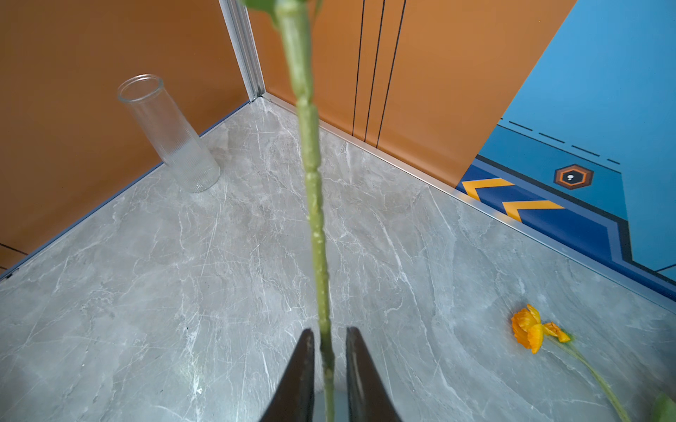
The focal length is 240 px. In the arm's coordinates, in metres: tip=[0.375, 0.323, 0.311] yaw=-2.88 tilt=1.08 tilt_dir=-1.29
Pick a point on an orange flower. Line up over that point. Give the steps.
Orange flower: pixel (529, 328)
Where the gripper would land: (332, 369)
Offset right in the image ≈ 0.279 m
Offset up in the image ≈ 0.041 m
Image right, in the arm's axes = (cos(yaw), sin(yaw)) = (cos(-2.88), sin(-2.88)) = (-0.966, -0.259)
Image up, in the arm's axes = (-sin(yaw), cos(yaw)) = (0.259, -0.966)
Move = offset right × image right + offset up × image up = 0.279 × (-0.966, -0.259) + 0.041 × (0.259, -0.966) = (-0.259, -0.112) m
New position = tip + move = (0.375, 0.323) + (-0.259, -0.112) = (0.116, 0.211) m
Length of the move = √((-0.259)² + (-0.112)²) = 0.282 m
Lined up to begin with (within 0.02 m)? 0.282 ≥ 0.02, so no
